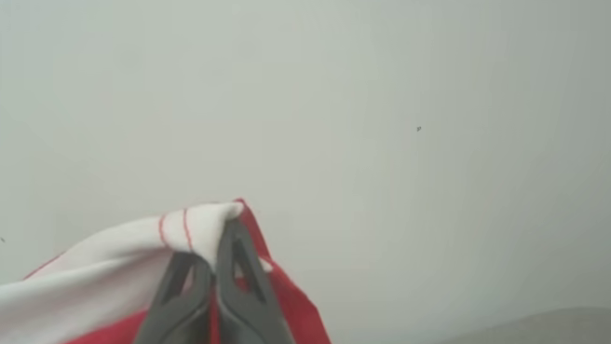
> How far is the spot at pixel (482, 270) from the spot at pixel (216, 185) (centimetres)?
38.5 centimetres.
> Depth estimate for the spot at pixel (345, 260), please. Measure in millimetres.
644 millimetres.
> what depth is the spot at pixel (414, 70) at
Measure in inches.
23.9 inches.
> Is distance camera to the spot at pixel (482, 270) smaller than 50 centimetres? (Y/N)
N.
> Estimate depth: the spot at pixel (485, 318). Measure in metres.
0.665 metres.
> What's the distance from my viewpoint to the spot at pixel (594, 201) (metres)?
0.651 metres.
